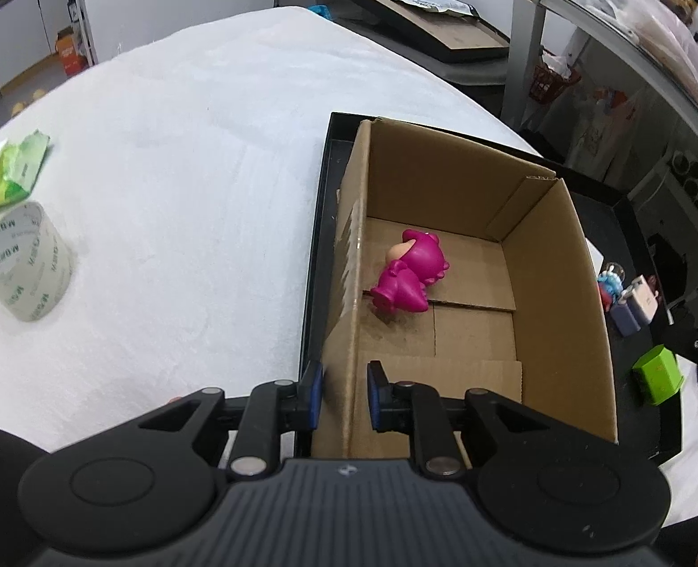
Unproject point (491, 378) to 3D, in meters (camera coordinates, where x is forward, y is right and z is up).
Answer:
(0.208, 0.099, -0.066)

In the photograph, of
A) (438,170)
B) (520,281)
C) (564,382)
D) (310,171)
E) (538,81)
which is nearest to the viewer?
(564,382)

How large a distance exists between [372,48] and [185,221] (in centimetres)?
41.0

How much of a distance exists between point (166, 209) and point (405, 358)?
21.8 centimetres

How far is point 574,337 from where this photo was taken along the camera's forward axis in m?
0.166

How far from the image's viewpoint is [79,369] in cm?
16.9

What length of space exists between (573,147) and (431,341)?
0.641 metres

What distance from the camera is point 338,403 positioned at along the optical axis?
12.4cm

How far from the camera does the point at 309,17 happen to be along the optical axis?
47.6 centimetres

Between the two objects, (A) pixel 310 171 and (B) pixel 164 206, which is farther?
(A) pixel 310 171

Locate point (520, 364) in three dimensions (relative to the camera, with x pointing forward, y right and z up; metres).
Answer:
(0.216, 0.126, -0.059)

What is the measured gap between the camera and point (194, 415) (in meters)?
0.075

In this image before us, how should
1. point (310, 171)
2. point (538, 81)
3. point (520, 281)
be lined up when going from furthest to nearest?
point (538, 81)
point (310, 171)
point (520, 281)

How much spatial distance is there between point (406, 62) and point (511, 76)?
21.0 centimetres

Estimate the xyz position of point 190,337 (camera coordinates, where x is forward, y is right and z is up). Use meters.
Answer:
(0.197, -0.104, -0.035)

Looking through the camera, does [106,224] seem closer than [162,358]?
No

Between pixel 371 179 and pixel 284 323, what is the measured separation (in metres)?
0.113

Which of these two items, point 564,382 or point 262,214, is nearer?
point 564,382

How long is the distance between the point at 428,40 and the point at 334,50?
201mm

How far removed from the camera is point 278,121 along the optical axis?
1.016ft

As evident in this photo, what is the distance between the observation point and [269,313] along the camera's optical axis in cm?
21.4

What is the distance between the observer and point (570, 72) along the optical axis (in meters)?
0.509

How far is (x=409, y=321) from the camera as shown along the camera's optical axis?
22.3cm
